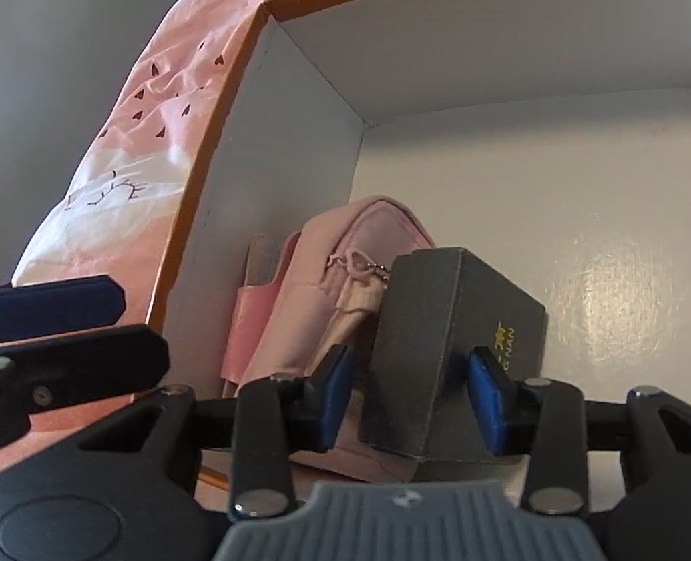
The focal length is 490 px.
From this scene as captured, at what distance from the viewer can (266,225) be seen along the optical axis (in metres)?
0.23

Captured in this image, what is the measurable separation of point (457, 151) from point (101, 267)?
0.820 feet

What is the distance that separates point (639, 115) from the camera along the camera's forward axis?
20.4cm

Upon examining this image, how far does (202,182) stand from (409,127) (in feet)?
0.47

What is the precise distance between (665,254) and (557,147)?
0.08 metres

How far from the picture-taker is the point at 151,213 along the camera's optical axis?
32.3 cm

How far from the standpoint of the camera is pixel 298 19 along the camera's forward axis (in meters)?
0.22

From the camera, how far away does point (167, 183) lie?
1.172ft

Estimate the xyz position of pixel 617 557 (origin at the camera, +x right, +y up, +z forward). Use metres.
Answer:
(0.030, -0.033, 0.042)

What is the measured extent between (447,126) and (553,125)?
0.06 m

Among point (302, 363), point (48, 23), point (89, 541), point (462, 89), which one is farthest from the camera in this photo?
point (48, 23)

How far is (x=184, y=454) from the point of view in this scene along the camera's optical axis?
0.241 ft

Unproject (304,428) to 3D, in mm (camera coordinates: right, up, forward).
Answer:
(-8, -29, 90)

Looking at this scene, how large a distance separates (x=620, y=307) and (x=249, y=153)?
0.612 ft

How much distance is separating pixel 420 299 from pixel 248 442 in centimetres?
7.7

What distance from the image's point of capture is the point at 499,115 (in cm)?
25.0

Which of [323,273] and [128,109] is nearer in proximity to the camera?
[323,273]

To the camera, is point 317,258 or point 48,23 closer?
point 317,258

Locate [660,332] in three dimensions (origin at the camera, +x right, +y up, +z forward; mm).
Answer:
(138, -27, 178)

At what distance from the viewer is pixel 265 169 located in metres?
0.22

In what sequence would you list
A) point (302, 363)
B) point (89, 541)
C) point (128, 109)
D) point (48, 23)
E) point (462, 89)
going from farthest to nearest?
point (48, 23), point (128, 109), point (462, 89), point (302, 363), point (89, 541)

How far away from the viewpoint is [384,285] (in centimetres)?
17.9

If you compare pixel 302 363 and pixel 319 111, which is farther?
pixel 319 111
